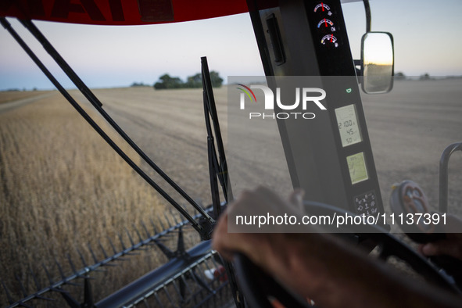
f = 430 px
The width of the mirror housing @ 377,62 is twenty-one centimetres.
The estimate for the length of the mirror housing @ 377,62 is thirty-nine centimetres.
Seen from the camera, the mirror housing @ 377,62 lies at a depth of two hundred seventy-four centimetres.
